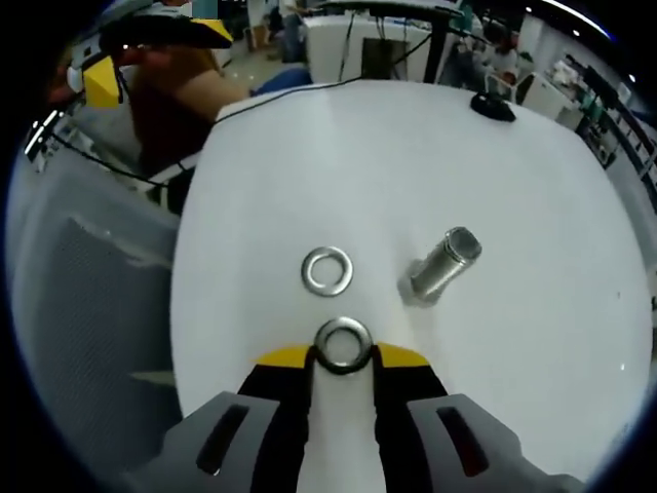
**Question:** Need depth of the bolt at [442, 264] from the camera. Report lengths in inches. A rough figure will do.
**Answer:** Somewhere near 4 inches.

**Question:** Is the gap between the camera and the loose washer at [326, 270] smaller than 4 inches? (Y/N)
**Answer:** N

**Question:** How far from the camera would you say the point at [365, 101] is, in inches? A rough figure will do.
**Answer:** Its depth is about 10 inches.

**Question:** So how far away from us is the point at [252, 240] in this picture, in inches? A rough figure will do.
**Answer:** I'd say 6 inches.

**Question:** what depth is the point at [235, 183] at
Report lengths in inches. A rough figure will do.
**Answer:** The point at [235, 183] sits about 8 inches away.

